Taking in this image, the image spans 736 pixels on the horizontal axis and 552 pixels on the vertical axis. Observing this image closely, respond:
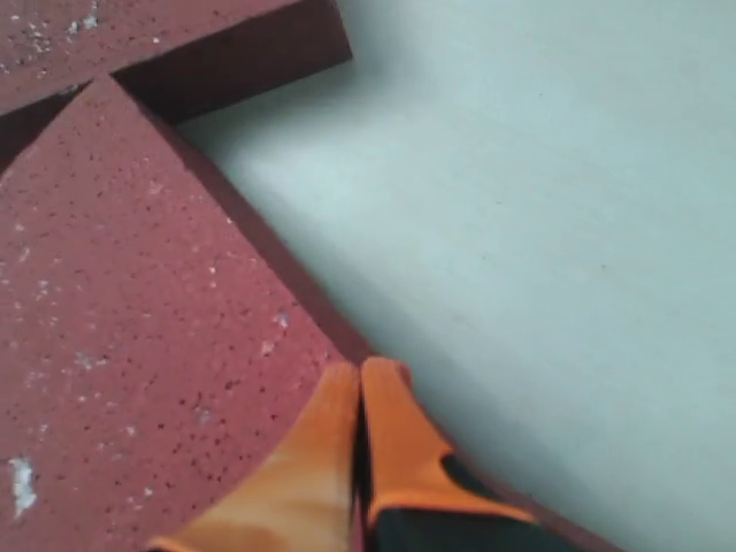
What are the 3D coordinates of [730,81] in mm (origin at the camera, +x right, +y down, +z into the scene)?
(147, -69, 230)

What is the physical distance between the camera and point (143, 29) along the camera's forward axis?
234 mm

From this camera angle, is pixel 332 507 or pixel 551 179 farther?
pixel 551 179

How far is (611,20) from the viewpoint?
0.247 metres

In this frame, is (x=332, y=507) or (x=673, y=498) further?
(x=673, y=498)

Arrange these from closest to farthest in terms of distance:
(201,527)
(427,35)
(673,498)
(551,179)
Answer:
(201,527) < (673,498) < (551,179) < (427,35)

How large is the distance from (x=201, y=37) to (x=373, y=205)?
97 mm

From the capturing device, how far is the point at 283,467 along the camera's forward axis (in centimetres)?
7.6

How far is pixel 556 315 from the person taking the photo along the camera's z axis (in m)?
0.223

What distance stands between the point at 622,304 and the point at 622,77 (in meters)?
0.096

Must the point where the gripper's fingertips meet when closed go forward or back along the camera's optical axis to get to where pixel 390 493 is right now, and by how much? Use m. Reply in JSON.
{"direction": "back", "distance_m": 0.050}

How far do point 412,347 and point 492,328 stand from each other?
33 millimetres

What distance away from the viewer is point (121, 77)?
0.236 metres

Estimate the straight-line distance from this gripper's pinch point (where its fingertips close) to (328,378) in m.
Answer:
0.019

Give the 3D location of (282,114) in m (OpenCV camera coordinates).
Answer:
(-0.040, -0.066, 0.271)

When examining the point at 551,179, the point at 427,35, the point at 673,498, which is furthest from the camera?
the point at 427,35

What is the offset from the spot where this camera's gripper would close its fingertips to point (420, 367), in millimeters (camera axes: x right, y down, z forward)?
(22, 15, 109)

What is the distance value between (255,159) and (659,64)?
18.0 cm

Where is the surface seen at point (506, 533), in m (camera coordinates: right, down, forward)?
(0.015, 0.030, 0.062)

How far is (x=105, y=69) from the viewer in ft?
0.762

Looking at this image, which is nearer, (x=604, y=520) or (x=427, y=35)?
(x=604, y=520)

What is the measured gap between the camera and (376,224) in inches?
9.74

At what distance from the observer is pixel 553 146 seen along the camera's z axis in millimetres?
239

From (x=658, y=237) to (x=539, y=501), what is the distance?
110 millimetres

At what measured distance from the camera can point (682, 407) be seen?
0.206m

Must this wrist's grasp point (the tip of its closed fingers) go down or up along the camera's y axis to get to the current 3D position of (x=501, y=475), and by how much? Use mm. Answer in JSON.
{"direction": "down", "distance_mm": 52}

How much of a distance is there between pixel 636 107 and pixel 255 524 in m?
0.231
